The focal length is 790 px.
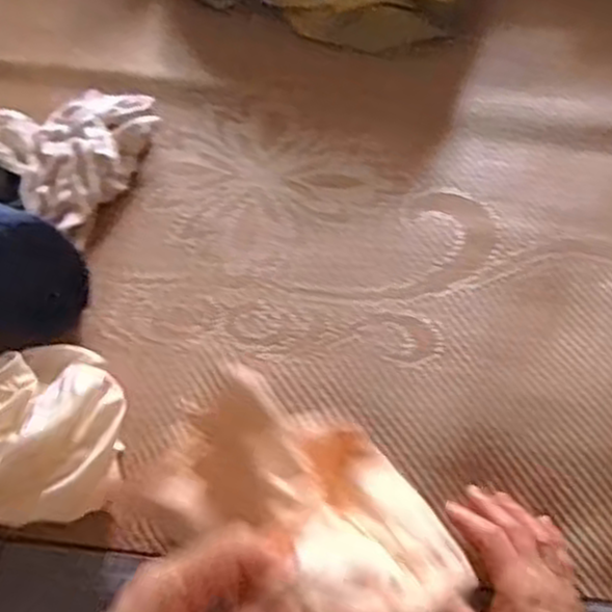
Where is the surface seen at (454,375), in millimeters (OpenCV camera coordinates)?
(117, 55, 605)

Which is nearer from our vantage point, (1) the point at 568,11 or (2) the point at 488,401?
(2) the point at 488,401

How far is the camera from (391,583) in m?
0.438

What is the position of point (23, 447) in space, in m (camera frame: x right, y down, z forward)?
(-0.188, 0.097, 0.563)

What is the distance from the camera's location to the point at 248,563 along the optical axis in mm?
363

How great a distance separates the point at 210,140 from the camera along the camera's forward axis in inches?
30.02

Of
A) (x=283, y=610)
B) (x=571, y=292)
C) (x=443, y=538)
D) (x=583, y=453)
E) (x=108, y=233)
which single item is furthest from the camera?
(x=108, y=233)

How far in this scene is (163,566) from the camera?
365 millimetres

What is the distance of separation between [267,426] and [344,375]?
0.138 metres

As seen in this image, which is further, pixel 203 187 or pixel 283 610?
pixel 203 187

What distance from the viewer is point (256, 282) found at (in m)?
0.669

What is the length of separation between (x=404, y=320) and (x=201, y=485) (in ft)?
0.698

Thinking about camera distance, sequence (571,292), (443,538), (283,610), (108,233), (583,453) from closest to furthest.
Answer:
(283,610), (443,538), (583,453), (571,292), (108,233)

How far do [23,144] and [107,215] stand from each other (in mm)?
84

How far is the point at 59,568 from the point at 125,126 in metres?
0.382

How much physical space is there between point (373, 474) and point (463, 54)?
0.446 meters

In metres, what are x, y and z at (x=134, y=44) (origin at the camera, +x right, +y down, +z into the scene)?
(-0.166, -0.260, 0.843)

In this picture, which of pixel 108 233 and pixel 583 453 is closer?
pixel 583 453

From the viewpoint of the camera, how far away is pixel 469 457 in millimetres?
574

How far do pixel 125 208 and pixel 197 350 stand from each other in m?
0.163

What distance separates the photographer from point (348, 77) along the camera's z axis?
77.9 cm

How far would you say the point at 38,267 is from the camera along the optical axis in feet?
2.084

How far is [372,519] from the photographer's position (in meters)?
0.499
